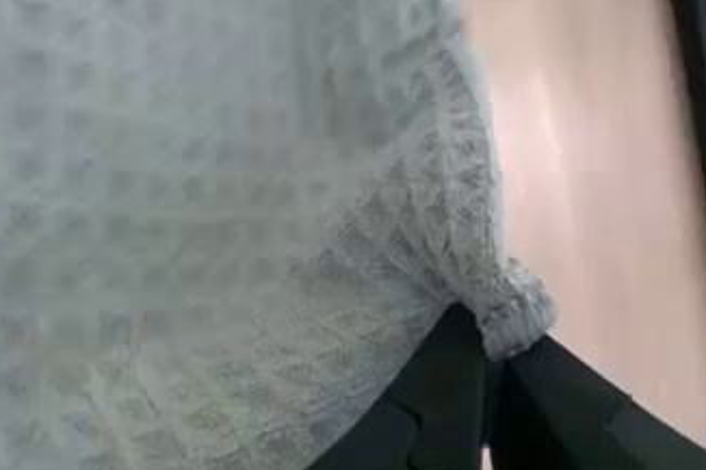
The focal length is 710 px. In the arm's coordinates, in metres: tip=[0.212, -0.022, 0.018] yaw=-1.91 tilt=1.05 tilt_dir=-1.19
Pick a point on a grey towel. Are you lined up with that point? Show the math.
Grey towel: at (516, 306)
Spot straight below the gripper: (350, 343)
Offset right in the picture ≈ -0.009 m (measured parallel to the ground, though from here the point appears right of the landing spot)
Offset up in the picture ≈ 0.003 m
Picture right, in the arm's axes = (cos(yaw), sin(yaw)) = (cos(-1.91), sin(-1.91)) = (-0.333, -0.943)
Picture up, in the arm's axes = (-sin(yaw), cos(yaw)) = (0.943, -0.333)
Move = offset right * picture right + offset up * picture up = -0.009 * (-0.333, -0.943) + 0.003 * (0.943, -0.333) = (0.006, 0.007) m
New position = tip + move = (0.212, -0.022) + (0.006, 0.007) = (0.218, -0.015) m
Distance to move = sqrt(0.006^2 + 0.007^2) = 0.009 m
Lined up (within 0.02 m)? 0.009 < 0.02, so yes
